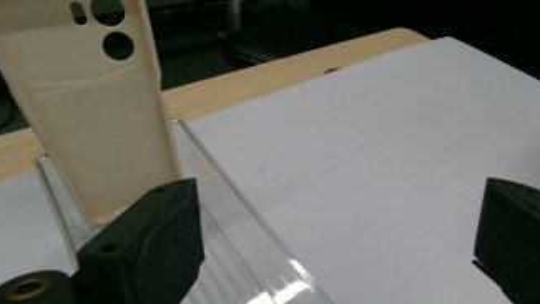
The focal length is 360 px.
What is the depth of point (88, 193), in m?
0.270
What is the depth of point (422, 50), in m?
0.580
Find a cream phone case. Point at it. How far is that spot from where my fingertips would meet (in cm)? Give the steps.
Where the fingertips would meet: at (349, 205), depth ≈ 11.2 cm
Cream phone case: at (88, 100), depth ≈ 23.0 cm
Ahead = object depth - fingertip depth = 23.0 - 11.2 = 11.8 cm
Right of the fingertips ≈ -15.7 cm
Down from the fingertips ≈ -6.6 cm
Total distance = √(ahead² + right² + down²) = √(11.8² + (-15.7)² + (-6.6)²) = 20.7 cm
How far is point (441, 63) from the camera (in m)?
0.555
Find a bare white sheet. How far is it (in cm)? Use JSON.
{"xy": [397, 166], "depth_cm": 38.1}
